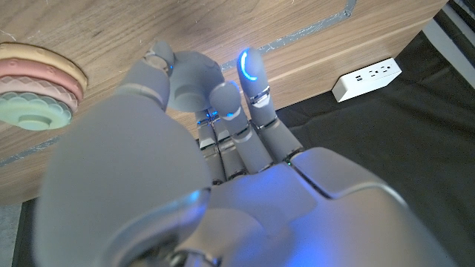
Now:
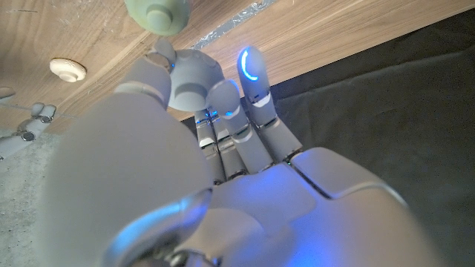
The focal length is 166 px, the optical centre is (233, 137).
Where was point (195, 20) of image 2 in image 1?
[92, 104]
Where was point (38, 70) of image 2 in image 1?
out of view
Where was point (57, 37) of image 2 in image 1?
out of view
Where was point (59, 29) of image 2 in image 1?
out of view
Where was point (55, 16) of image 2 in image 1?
out of view
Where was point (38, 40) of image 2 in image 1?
out of view
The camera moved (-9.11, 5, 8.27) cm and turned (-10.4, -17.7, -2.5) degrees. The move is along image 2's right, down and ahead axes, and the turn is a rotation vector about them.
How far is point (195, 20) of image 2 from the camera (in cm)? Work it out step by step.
Same point in image 1: (92, 104)
Lens distortion: small, but non-square pixels can throw off triangulation
Depth: about 27.1 cm
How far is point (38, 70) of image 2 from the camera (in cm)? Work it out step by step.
Same point in image 1: out of view, so can't triangulate
Depth: about 33.0 cm
